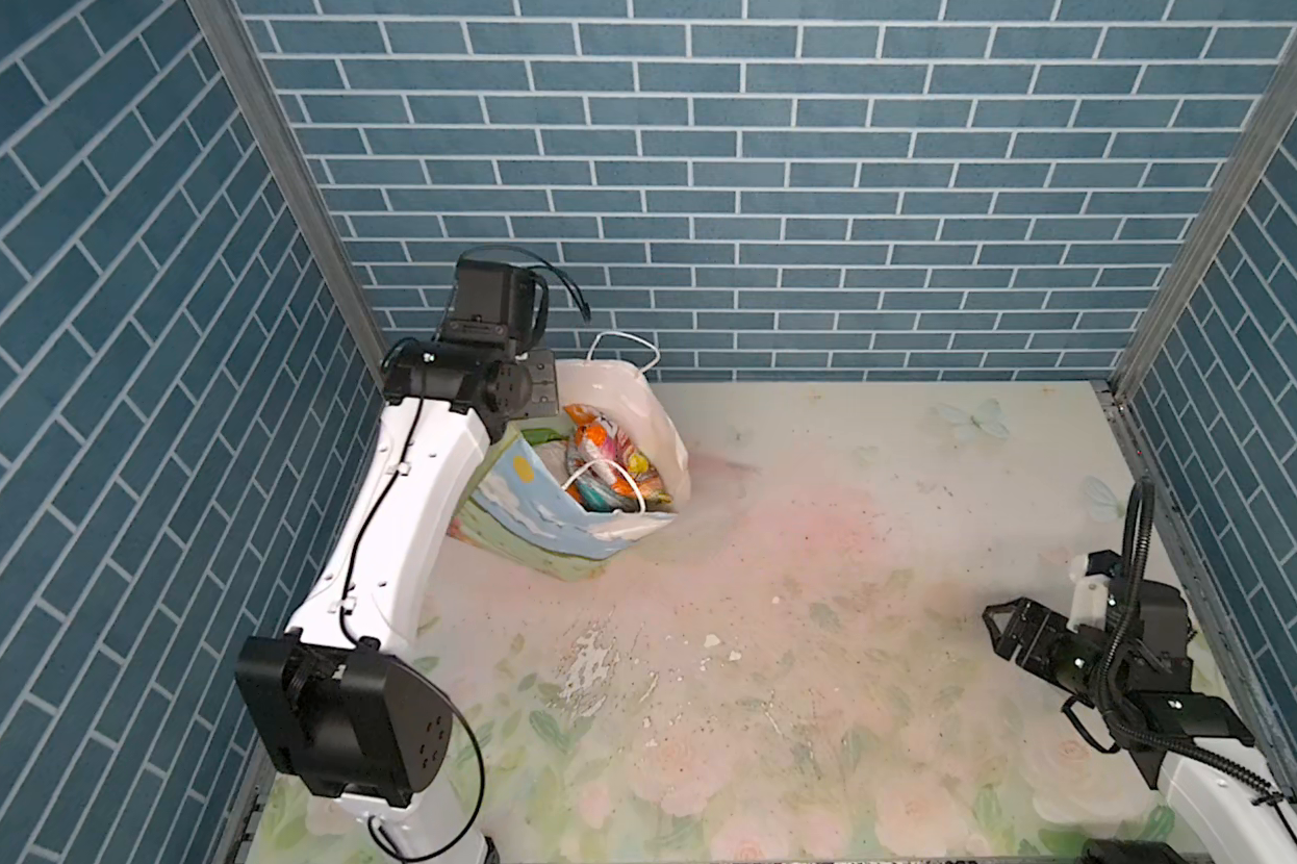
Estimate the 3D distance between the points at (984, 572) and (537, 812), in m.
0.629
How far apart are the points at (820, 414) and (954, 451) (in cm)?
21.6
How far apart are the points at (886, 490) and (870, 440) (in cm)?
9.6
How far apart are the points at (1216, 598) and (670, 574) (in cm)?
74.9
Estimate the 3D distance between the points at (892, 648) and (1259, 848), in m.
0.478
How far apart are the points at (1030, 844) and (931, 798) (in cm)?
10.7
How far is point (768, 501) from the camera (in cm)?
110.9
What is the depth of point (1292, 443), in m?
0.907
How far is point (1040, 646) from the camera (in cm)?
76.1
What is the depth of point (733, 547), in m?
1.046
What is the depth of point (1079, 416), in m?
1.224
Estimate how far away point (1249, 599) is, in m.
0.987
